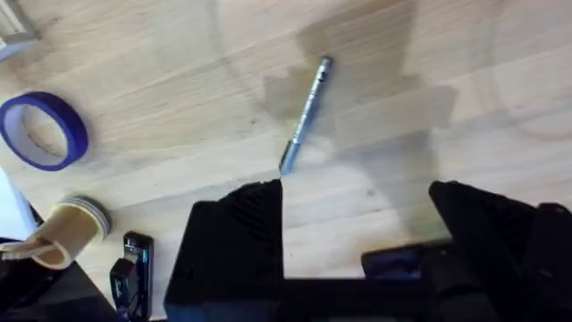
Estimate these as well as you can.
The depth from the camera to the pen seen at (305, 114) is 35 centimetres.
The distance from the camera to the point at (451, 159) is 36 centimetres.
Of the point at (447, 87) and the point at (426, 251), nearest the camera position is the point at (447, 87).
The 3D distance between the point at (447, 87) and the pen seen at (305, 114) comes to 14 centimetres.
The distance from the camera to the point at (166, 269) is 50 centimetres.
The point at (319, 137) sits 37 centimetres from the camera.
